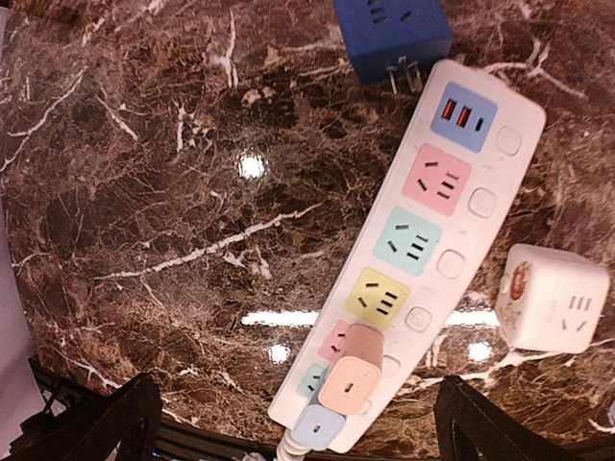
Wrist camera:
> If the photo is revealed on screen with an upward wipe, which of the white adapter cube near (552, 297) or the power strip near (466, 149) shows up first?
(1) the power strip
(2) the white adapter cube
(2)
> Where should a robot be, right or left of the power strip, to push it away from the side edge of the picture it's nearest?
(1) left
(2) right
(2)
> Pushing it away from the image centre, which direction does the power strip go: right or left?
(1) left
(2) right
(2)
